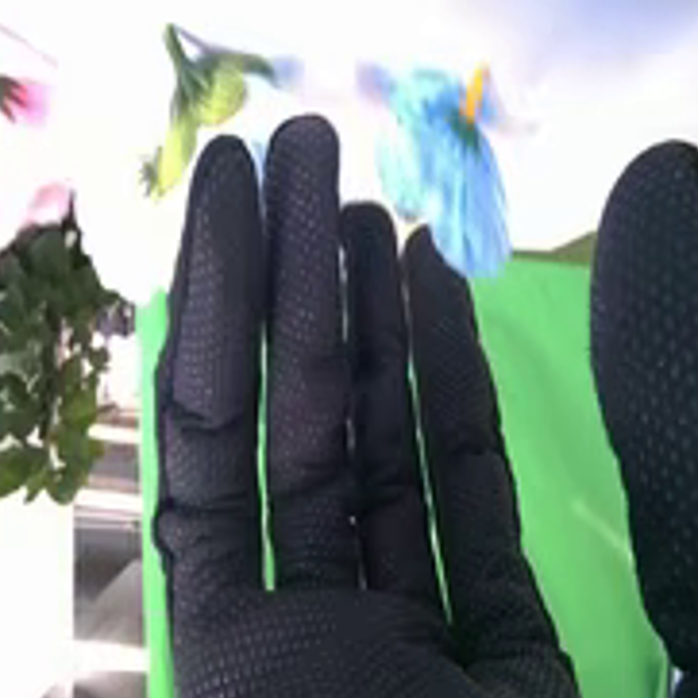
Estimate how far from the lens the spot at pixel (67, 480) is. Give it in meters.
Roughly 2.909 m.
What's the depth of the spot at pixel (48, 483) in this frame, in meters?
Roughly 2.848 m.
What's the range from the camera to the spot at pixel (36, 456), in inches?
Roughly 110.3 in.
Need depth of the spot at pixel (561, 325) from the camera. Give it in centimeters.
Roughly 118.9 cm.
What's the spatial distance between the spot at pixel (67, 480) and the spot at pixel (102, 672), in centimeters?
Roughly 120.0 cm.
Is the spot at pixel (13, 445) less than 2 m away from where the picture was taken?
No.
